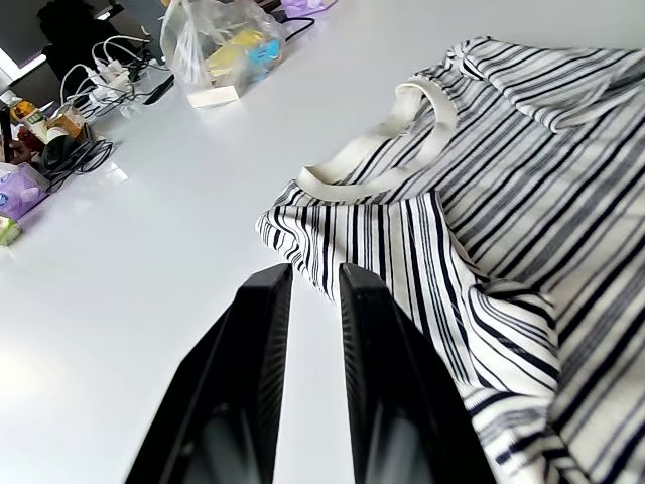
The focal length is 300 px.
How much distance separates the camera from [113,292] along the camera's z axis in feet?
0.947

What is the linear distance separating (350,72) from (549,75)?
229 millimetres

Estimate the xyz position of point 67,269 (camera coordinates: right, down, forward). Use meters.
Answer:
(-0.303, 0.012, 0.359)

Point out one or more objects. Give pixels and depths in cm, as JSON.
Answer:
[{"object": "T-shirt", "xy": [483, 202], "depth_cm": 18.6}]

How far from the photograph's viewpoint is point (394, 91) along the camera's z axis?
31.4 centimetres

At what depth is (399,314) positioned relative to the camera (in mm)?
69

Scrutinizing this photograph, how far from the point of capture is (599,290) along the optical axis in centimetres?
13.0

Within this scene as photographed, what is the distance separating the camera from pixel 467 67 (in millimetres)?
278

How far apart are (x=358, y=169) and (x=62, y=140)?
741 mm

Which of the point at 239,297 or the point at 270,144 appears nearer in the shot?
the point at 239,297

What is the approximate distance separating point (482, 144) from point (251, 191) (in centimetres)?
20.5

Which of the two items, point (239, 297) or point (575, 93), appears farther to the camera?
point (575, 93)

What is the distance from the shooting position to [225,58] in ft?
1.639

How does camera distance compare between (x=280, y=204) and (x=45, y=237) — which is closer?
(x=280, y=204)

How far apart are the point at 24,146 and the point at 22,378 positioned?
71.2 cm

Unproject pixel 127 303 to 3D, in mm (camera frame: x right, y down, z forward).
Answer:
(-175, 38, 270)

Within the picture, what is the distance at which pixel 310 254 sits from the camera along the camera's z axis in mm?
205

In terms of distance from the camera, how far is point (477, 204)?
0.187 metres
